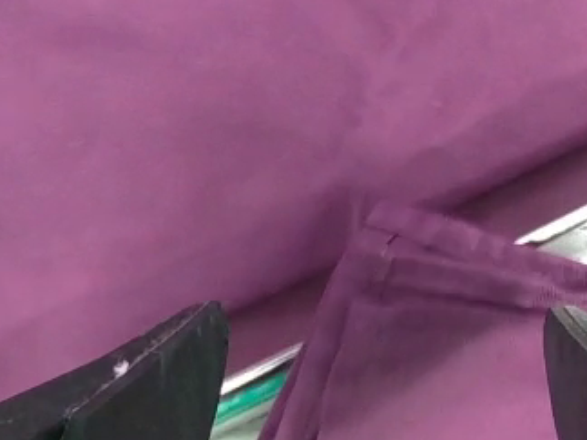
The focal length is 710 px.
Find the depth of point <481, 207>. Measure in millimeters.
207
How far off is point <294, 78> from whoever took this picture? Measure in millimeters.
193
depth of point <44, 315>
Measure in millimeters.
217
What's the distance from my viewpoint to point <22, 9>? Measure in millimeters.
183
